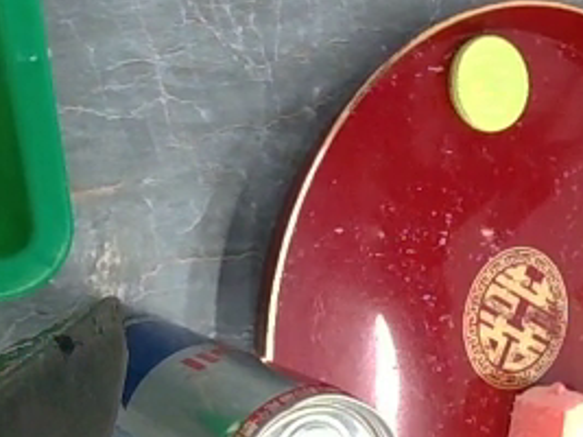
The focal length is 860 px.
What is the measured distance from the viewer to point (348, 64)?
14.32 inches

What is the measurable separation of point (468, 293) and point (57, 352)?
297 mm

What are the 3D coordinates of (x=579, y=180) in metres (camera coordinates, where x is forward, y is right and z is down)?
(0.431, 0.149, -0.020)

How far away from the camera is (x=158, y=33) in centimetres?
32.2

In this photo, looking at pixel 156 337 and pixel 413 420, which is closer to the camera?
pixel 156 337

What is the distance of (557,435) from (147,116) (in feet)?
0.764

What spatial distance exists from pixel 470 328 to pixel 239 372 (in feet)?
0.640

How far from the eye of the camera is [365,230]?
36.7cm

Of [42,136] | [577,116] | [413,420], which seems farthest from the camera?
[577,116]

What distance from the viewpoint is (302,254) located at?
35.2cm

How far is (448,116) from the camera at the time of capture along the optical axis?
38.6 centimetres

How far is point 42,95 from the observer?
242 millimetres

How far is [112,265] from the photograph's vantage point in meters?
0.319

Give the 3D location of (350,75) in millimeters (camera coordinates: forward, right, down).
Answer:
(365, 26, -61)

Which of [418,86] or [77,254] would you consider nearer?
[77,254]

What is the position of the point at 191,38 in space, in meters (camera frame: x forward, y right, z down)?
(0.329, -0.037, -0.068)

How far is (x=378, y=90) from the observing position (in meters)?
0.367

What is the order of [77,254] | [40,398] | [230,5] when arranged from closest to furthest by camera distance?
[40,398] < [77,254] < [230,5]

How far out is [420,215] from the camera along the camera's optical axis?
0.381m

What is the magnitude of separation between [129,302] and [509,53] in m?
0.206

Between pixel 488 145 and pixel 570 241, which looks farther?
pixel 570 241

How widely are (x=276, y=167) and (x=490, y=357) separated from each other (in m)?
0.145

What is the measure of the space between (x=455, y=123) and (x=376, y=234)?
6.6 centimetres
